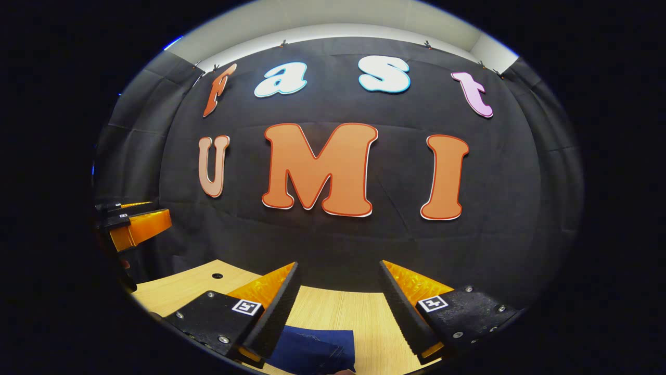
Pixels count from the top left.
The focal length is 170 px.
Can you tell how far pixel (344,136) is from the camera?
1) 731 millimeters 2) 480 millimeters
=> 2) 480 millimeters
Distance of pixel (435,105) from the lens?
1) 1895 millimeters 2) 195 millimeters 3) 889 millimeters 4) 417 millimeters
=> 4) 417 millimeters
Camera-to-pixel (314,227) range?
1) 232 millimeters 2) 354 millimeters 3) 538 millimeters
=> 3) 538 millimeters
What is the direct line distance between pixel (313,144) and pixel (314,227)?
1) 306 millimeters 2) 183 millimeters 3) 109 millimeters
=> 1) 306 millimeters
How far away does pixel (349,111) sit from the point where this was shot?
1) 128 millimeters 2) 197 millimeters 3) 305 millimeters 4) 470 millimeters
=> 4) 470 millimeters
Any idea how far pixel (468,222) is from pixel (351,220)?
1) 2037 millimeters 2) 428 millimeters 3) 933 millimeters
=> 2) 428 millimeters
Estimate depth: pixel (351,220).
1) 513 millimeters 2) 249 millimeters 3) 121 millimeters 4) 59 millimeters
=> 1) 513 millimeters
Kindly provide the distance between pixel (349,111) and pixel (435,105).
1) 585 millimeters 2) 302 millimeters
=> 2) 302 millimeters
